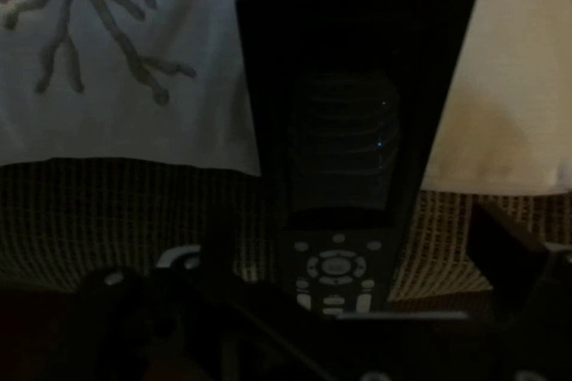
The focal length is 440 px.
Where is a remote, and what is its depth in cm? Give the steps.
Location: (336, 262)
Edge pixels: (280, 274), (392, 271)
Size in pixels = √((392 − 280)² + (274 − 271)²) = 112 px
True size ≈ 5.4 cm
Depth = focal length × true size / size in pixels = 440 × 5.4 / 112 = 21.2 cm
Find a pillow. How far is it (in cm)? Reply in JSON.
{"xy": [52, 64], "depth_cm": 14.6}
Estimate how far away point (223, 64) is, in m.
0.154
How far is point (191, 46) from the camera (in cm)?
15.0
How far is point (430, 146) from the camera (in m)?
0.154
